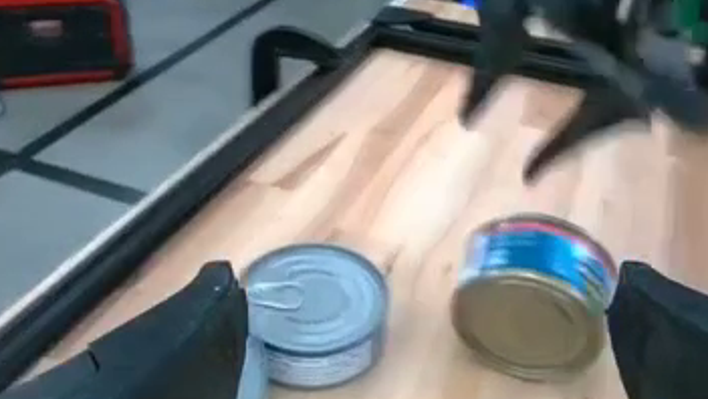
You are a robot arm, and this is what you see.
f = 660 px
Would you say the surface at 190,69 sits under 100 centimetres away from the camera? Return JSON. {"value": false}
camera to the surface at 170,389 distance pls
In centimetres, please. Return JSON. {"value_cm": 7.5}
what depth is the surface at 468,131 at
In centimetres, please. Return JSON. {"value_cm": 59.9}
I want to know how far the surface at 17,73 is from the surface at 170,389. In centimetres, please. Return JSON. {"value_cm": 269.0}
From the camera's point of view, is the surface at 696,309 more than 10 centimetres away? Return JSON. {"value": false}
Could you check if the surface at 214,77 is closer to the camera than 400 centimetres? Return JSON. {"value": true}
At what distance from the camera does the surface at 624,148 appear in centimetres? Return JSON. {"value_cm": 58.9}
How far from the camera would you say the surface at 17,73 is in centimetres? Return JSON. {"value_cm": 242.0}
